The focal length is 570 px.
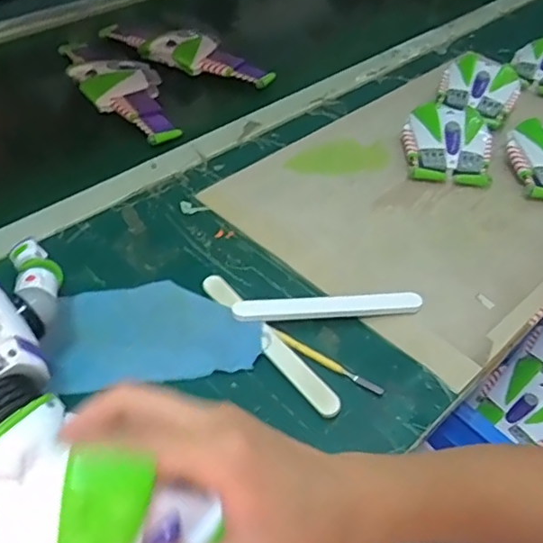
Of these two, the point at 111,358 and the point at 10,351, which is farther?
the point at 111,358

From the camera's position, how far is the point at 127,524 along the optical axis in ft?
0.63

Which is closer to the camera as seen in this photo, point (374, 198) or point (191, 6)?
point (374, 198)

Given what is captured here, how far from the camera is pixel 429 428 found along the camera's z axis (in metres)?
0.45

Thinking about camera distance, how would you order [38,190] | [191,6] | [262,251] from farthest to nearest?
[38,190] > [191,6] > [262,251]

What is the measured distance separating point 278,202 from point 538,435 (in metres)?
0.41

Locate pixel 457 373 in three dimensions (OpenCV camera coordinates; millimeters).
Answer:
(160, 88, 485)

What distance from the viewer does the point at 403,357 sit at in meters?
0.50

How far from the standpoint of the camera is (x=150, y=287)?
0.53 m

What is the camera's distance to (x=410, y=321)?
20.61 inches

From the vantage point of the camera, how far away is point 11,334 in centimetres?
39.1

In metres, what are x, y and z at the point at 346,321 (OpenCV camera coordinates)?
(0.069, 0.046, 0.522)

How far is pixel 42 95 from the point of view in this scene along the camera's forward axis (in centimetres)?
119.3

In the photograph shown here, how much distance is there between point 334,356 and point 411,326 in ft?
0.27

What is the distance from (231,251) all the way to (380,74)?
439 mm

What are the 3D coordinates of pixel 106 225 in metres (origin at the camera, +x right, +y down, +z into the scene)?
(-0.171, -0.047, 0.596)

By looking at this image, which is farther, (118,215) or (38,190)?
(38,190)

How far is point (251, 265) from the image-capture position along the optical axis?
568mm

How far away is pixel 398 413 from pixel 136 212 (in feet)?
1.12

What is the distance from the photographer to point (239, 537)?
205 millimetres

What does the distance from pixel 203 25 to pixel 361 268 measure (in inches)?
30.69

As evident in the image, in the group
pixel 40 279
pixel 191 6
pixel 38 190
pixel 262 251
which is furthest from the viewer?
pixel 38 190

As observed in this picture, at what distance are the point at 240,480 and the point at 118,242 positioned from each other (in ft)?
1.36
